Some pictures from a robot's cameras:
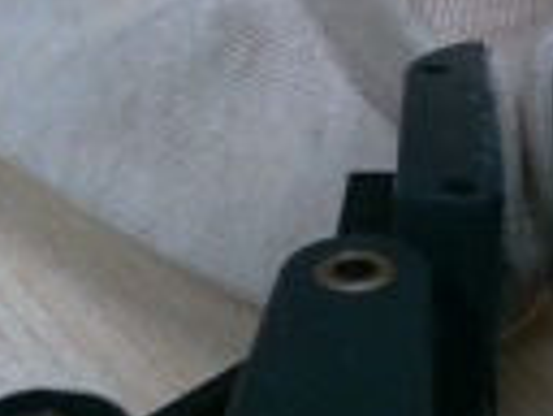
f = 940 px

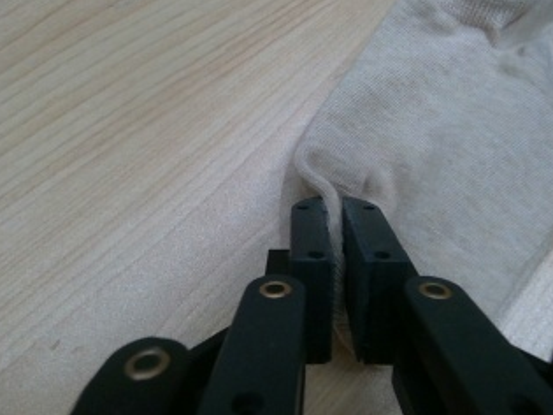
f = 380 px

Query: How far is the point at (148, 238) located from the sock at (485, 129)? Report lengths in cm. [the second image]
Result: approx. 11.2 centimeters
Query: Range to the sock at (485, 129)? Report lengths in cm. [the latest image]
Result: approx. 11.7 centimeters
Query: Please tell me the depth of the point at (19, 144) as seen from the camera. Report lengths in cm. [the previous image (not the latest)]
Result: approx. 10.3 centimeters
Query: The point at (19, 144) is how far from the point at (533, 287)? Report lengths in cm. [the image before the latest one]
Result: approx. 5.4 centimeters
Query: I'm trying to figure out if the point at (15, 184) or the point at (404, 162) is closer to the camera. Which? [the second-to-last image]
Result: the point at (404, 162)
